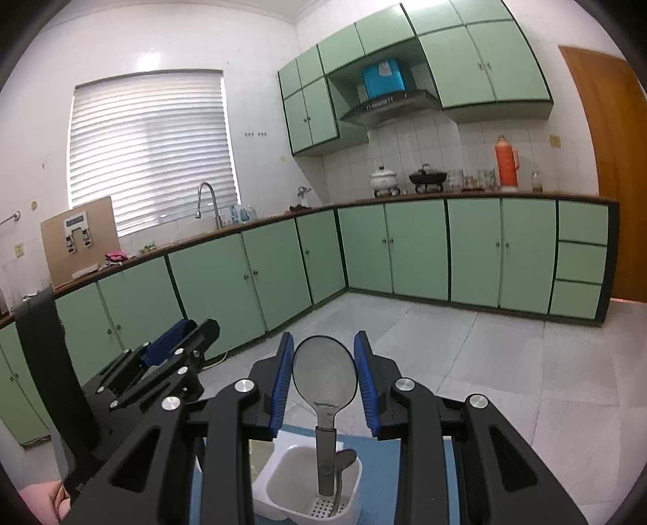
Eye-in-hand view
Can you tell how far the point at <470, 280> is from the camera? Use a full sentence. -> The distance from the camera to the point at <470, 280> comes out to 1.38 metres.
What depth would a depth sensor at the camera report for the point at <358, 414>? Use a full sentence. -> From the viewpoint of this photo, the point at <358, 414> is 0.89 metres away.
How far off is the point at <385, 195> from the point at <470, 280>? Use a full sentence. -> The Euclidean distance from the point at <470, 280> to the point at <385, 195> measures 0.93 metres.
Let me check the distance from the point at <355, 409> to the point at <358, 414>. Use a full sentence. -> A string stretched from the point at <355, 409> to the point at <358, 414> would measure 0.03 metres.
